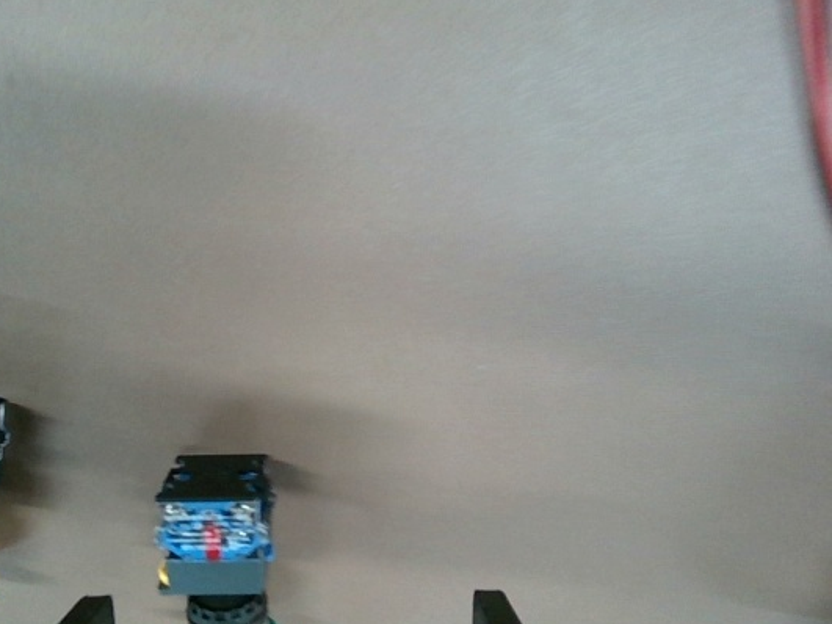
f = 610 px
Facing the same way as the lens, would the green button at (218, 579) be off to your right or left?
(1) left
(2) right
1
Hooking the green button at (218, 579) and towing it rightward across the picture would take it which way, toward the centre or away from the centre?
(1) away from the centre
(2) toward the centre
2
